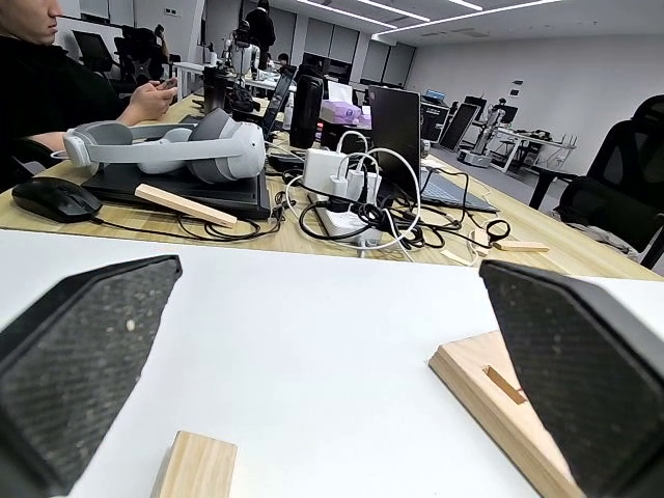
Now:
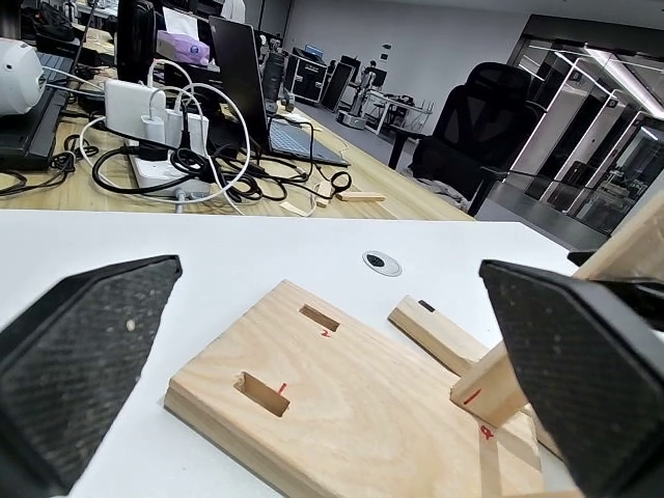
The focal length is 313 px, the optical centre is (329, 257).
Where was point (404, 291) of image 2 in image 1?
hidden
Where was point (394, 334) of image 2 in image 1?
hidden
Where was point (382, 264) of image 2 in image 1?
hidden
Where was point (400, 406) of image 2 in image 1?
hidden
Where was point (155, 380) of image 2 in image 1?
[390, 410]
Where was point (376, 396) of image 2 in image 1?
hidden
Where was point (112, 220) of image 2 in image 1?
[320, 263]
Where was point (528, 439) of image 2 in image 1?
out of view
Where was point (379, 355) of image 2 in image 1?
hidden
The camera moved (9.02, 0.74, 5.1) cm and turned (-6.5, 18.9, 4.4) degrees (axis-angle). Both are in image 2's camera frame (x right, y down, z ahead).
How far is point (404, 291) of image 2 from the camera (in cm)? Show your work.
In image 1: hidden, so can't triangulate
Estimated depth ~ 42.1 cm
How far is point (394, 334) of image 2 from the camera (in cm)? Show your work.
In image 1: hidden, so can't triangulate
Estimated depth ~ 33.9 cm
